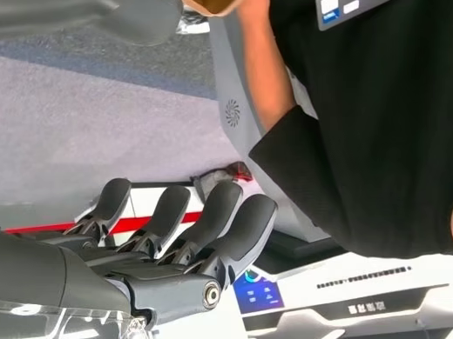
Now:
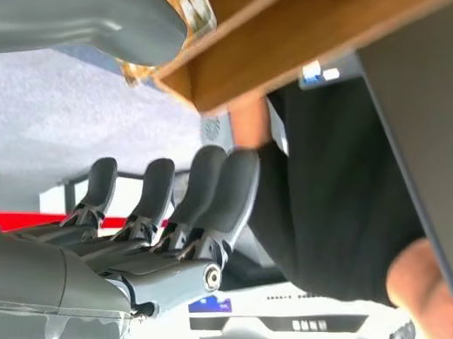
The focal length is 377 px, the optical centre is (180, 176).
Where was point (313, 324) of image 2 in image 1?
[370, 306]
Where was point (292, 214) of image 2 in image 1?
[334, 176]
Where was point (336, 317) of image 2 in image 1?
[394, 294]
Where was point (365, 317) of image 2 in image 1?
[426, 289]
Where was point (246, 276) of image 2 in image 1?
[295, 255]
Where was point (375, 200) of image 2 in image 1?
[422, 143]
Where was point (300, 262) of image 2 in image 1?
[351, 223]
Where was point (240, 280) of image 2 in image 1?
[289, 259]
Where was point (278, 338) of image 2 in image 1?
[336, 326]
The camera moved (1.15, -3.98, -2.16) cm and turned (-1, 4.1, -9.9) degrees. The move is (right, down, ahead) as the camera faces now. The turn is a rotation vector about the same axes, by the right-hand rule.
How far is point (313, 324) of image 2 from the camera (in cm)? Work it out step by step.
In image 1: (370, 306)
Lens distortion: small
Corrected for the turn = (370, 306) rotated by (1, -4.1, 9.9) degrees = (313, 322)
Parallax in y = 322 - 324 = -2 px, too small to triangulate
Estimated depth ≈ 579.6 cm
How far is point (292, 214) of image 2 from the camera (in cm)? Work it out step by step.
In image 1: (334, 176)
Lens distortion: small
Corrected for the turn = (334, 176) rotated by (1, -4.1, 9.9) degrees = (302, 193)
Parallax in y = 193 - 214 = -21 px
Pixels from centre = 193 - 176 = 17 px
Depth = (focal length * move down - pixels from centre * move ahead) / parallax = (377 * (-3.98) - 17 * (-2.16)) / (-21) = (-1500.46 - (-36.72)) / (-21) = -1463.74 / (-21) = 69.7 cm
